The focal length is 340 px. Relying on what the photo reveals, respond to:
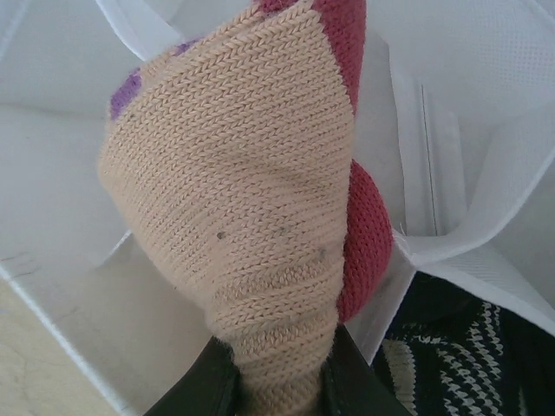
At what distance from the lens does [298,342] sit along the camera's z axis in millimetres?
64

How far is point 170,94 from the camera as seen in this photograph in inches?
2.44

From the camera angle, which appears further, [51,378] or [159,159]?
[51,378]

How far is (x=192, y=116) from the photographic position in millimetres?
62

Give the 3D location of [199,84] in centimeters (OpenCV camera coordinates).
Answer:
(-1.4, -2.2, 6.1)

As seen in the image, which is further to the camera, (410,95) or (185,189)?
(410,95)

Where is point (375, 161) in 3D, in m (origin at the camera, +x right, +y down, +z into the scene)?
(0.049, -0.022, 0.168)

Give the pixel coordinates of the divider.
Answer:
(414, 247)

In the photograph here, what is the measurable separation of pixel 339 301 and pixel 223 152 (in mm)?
44

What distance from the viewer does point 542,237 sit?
15.5 cm

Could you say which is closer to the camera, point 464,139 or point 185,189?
point 185,189

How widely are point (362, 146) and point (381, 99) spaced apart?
24 mm

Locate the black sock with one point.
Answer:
[451,364]

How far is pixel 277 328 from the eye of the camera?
63mm

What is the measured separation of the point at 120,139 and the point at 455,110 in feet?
0.495

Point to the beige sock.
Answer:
(234, 198)

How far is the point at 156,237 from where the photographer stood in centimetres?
6.7

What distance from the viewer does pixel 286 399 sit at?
64mm

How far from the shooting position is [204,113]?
61 millimetres

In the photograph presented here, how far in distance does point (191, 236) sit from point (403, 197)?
12.8 centimetres
